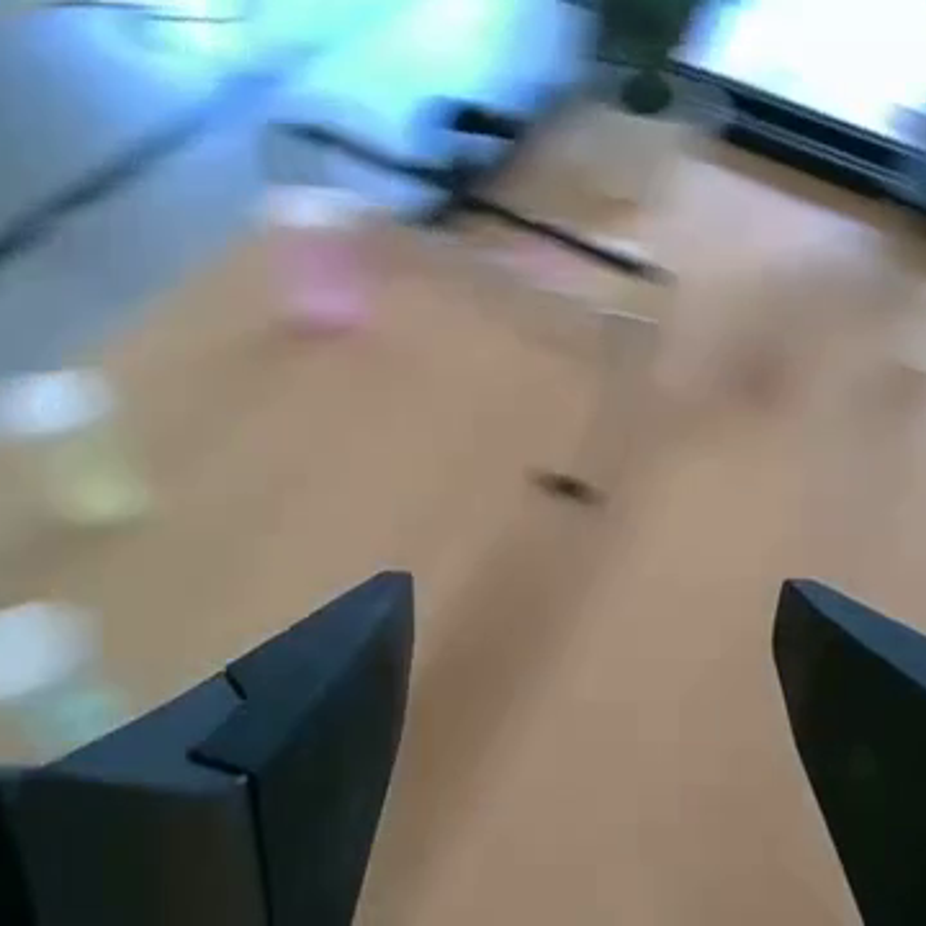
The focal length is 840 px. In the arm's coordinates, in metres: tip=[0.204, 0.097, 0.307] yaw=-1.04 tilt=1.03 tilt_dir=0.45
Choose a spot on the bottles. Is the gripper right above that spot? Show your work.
Bottles: at (29, 407)
Going straight down, the gripper lands: below the picture
Offset right in the picture ~ -0.165 m
Offset up in the picture ~ 0.143 m
Picture right, in the arm's axes = (cos(yaw), sin(yaw)) = (cos(-1.04), sin(-1.04)) = (0.506, -0.862)
Picture up, in the arm's axes = (-sin(yaw), cos(yaw)) = (0.862, 0.506)
Move = offset right * picture right + offset up * picture up = -0.165 * (0.506, -0.862) + 0.143 * (0.862, 0.506) = (0.040, 0.215) m
Goal = tip + move = (0.204, 0.097) + (0.040, 0.215) = (0.244, 0.312) m
Distance to move = sqrt(0.040**2 + 0.215**2) = 0.219 m
Lined up (within 0.02 m)? 0.219 >= 0.02, so no
